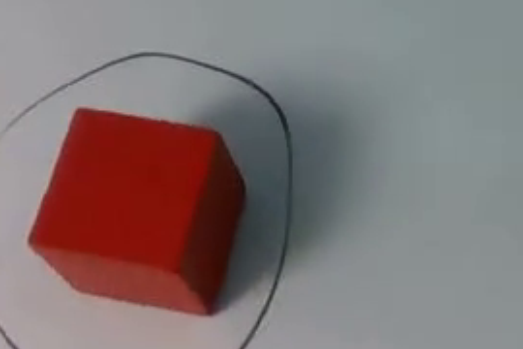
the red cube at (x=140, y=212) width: 6.5 centimetres
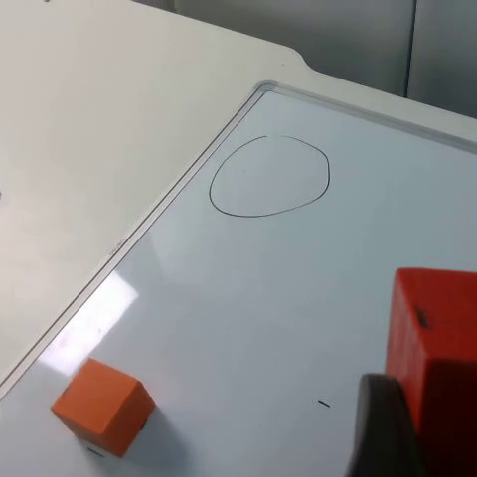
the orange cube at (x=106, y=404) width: 6.7 centimetres
